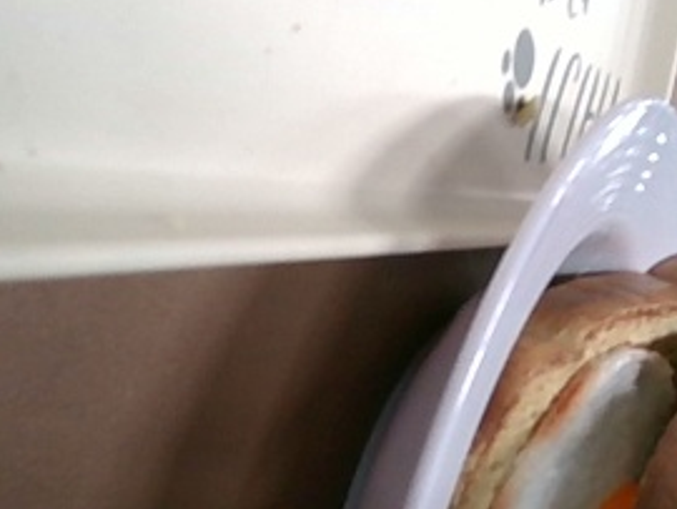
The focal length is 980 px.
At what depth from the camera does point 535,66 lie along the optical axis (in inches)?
9.18

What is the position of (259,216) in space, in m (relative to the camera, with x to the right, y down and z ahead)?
(-0.011, -0.005, 0.143)

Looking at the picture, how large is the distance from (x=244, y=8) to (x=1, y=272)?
53mm

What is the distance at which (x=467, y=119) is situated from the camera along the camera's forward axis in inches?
8.02

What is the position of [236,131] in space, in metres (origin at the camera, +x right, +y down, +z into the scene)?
(-0.014, -0.017, 0.136)

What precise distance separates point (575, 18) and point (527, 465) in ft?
0.388

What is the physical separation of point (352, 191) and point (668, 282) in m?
0.115

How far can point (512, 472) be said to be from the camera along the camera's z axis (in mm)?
194

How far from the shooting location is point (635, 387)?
22.2cm

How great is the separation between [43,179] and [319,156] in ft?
0.191

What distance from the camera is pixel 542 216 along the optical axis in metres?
0.155

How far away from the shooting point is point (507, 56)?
8.51 inches

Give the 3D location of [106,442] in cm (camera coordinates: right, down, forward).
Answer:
(-3.0, 2.4, 12.6)

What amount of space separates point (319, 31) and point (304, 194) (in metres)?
0.025

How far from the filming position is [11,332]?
0.358 feet

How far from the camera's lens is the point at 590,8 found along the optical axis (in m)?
0.260

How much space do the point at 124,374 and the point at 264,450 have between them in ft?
0.134

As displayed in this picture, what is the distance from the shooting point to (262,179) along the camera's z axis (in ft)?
0.471
